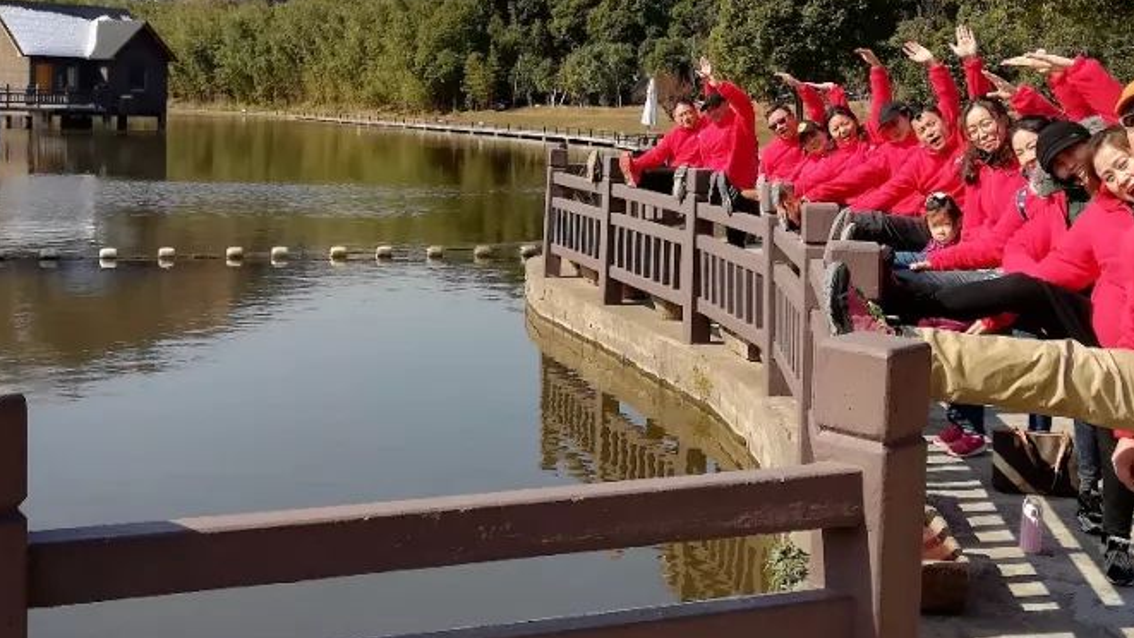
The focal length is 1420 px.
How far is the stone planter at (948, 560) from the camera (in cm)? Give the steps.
Opposite edges: (934, 507), (931, 614)
Physical size ≈ 38.5 cm
Size in the image = √((934 − 931)² + (614 − 507)²) = 107 px
Depth = focal length × physical size ÷ size in the image = 1420 × 38.5 ÷ 107 = 510.9 cm
